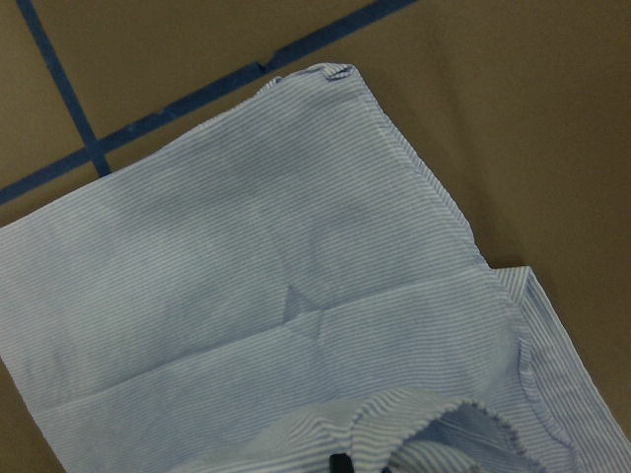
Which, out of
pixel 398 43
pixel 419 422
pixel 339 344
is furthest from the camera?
pixel 339 344

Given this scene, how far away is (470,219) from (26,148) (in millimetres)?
292

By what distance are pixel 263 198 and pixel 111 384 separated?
16.5 cm

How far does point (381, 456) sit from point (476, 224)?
0.510 feet

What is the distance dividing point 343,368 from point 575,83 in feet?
0.68

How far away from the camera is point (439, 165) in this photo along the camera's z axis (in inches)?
10.32

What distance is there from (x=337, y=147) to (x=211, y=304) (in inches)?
5.05

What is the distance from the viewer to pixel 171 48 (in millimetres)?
278

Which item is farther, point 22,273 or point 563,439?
point 22,273

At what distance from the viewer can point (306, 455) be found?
159mm

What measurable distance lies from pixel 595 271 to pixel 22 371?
38.8 cm

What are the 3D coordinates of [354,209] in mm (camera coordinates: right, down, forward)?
(22, -15, 263)

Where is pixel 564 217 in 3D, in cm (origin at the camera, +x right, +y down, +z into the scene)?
(13.9, -1.0, 25.6)

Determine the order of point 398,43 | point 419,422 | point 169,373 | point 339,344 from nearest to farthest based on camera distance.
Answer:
point 419,422, point 398,43, point 339,344, point 169,373

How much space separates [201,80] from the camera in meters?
0.28

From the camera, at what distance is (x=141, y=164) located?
28.7 centimetres

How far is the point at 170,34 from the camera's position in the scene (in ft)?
0.91

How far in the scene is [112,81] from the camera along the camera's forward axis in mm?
288

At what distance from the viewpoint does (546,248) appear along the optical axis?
0.855 ft

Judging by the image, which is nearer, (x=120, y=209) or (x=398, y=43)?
(x=398, y=43)

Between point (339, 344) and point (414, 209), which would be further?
point (339, 344)

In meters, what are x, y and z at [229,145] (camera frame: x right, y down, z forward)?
(-0.053, -0.054, 0.276)

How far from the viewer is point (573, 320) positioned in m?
0.27
